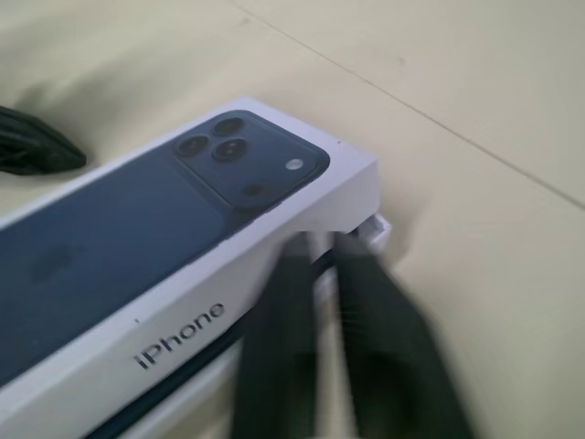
Given the spot at (331, 57) and the white box @ (375, 231), return the one farther from the camera. Return JSON.
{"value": "spot at (331, 57)"}
Say the depth of the spot at (26, 101). (Unit: millimeters) Return JSON.
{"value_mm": 254}
Does the spot at (55, 157) or the spot at (320, 184) sit farther from the camera? Return JSON.
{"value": "spot at (55, 157)"}
what is distance of the spot at (332, 155) to the camera
(Unit: millimeters) Return JSON.
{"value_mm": 128}
Could you check if the spot at (130, 345) is closer to the camera than 200 millimetres? Return JSON.
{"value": true}
how far away is the spot at (332, 155) from the spot at (130, 345)
(Unit: millimeters) Return JSON.
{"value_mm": 87}
